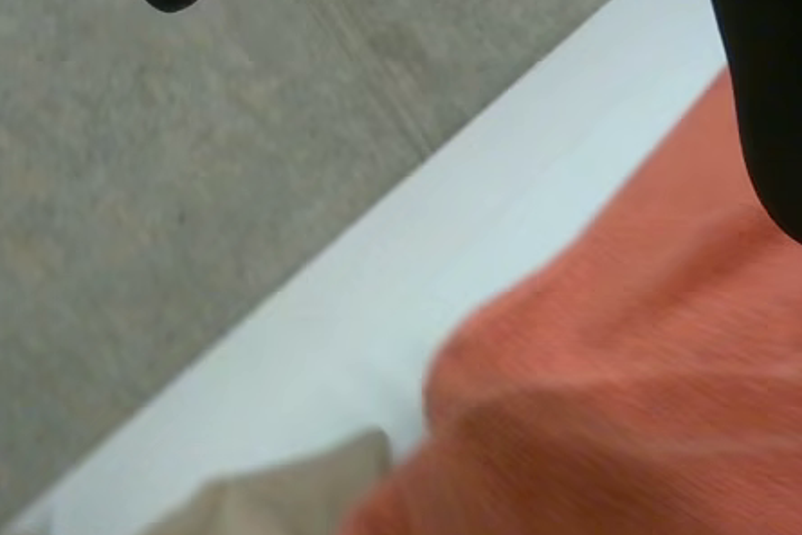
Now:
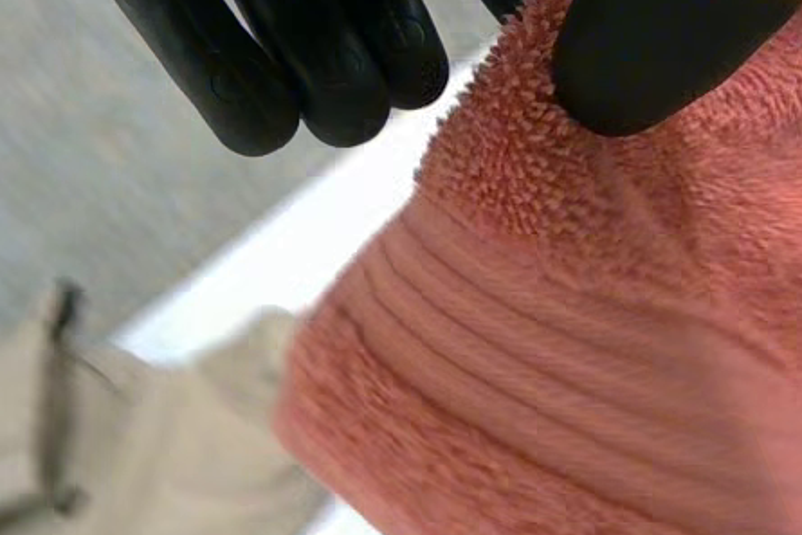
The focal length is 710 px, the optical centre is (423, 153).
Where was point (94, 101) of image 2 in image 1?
[10, 209]
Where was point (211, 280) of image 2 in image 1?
[162, 420]
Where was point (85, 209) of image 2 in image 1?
[1, 342]
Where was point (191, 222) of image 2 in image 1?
[137, 347]
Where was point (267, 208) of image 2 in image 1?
[229, 322]
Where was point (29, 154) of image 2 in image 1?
out of view
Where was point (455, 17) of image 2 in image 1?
[436, 87]
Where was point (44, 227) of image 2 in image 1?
out of view
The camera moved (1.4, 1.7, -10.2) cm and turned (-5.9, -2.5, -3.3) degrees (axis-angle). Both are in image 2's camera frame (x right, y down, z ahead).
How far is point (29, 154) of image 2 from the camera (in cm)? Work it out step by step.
Same point in image 1: out of view, so can't triangulate
Depth ≈ 62.1 cm
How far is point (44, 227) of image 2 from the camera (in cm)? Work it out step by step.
Same point in image 1: out of view, so can't triangulate
Depth ≈ 64.3 cm
